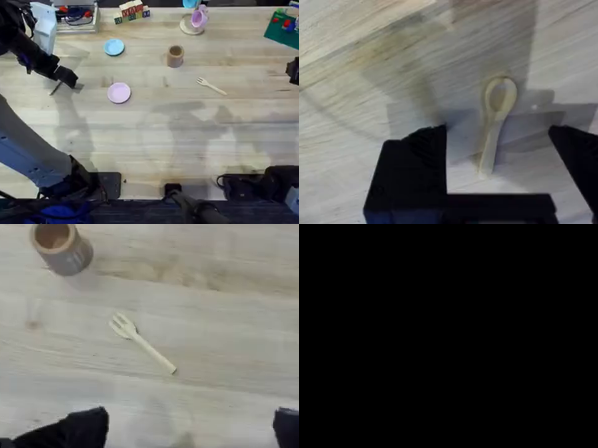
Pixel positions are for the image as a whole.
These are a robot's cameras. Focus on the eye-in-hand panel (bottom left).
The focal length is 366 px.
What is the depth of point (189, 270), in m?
0.513
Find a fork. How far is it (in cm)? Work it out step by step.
Pixel: (143, 342)
Edges: (112, 316), (170, 373)
Apparent size = sqrt((170 - 112)^2 + (373 - 316)^2) = 81 px
True size ≈ 11.2 cm
Depth = focal length * true size / apparent size = 366 * 11.2 / 81 = 50.6 cm
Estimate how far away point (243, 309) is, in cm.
50.5
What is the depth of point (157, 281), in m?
0.509
